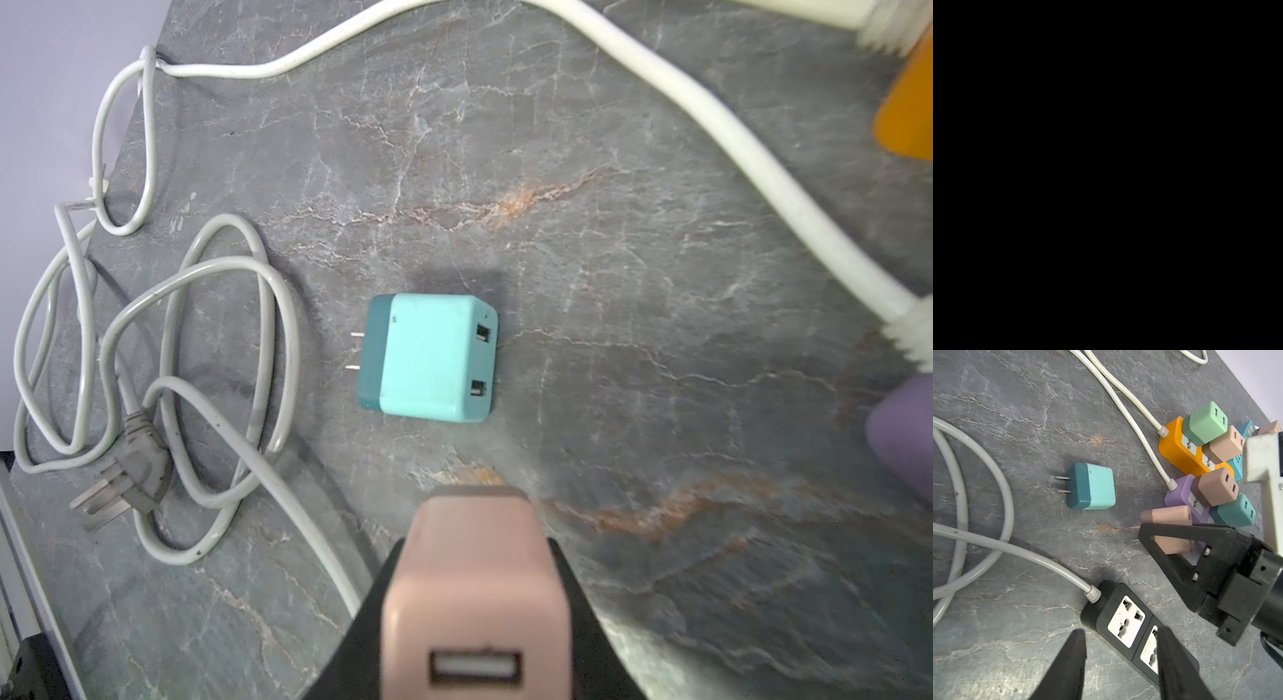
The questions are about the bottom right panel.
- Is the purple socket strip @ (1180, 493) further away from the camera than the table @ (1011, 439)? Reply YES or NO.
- YES
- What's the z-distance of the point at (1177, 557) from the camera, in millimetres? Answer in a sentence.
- The point at (1177, 557) has a depth from the camera of 202 millimetres.
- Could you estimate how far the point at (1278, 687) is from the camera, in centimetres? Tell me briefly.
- The depth of the point at (1278, 687) is 40.7 centimetres.
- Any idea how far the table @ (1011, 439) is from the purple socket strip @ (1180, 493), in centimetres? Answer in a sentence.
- The actual distance between the table @ (1011, 439) and the purple socket strip @ (1180, 493) is close to 20.8 centimetres.
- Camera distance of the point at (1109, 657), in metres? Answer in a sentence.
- In camera coordinates, the point at (1109, 657) has a depth of 0.220 metres.
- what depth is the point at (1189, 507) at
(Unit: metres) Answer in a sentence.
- The range from the camera to the point at (1189, 507) is 0.278 metres.
